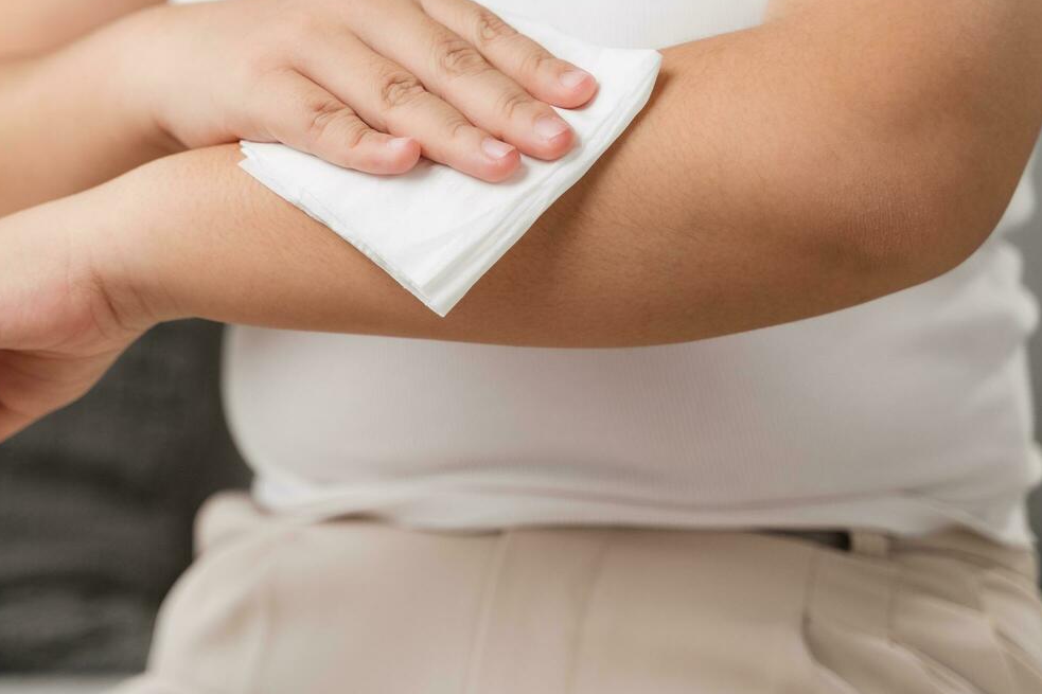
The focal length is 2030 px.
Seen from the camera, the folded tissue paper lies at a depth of 0.645 meters.
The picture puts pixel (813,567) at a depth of 0.767 meters.
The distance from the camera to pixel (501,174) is 0.640 meters.
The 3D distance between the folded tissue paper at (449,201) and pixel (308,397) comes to 0.203 meters.
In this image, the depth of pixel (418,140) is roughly 0.657 meters.
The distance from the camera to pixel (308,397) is 0.825 meters.
